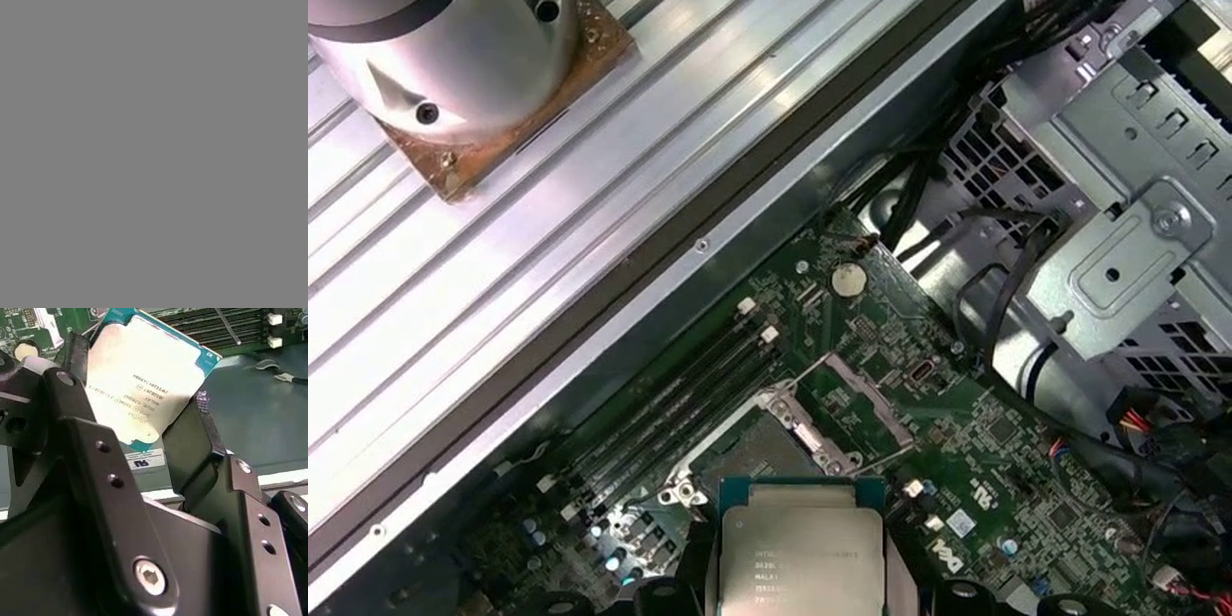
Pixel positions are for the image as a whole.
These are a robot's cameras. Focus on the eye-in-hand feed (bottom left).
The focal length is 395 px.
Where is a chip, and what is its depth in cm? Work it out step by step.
Location: (144, 387)
Edge pixels: (88, 351), (184, 406)
Apparent span = √((184 − 88)² + (406 − 351)²) = 111 px
Physical span ≈ 4.2 cm
Distance = focal length × physical span / apparent span = 395 × 4.2 / 111 = 14.9 cm
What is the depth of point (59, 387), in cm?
10.6
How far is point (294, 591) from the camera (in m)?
0.077
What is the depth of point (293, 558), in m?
0.103
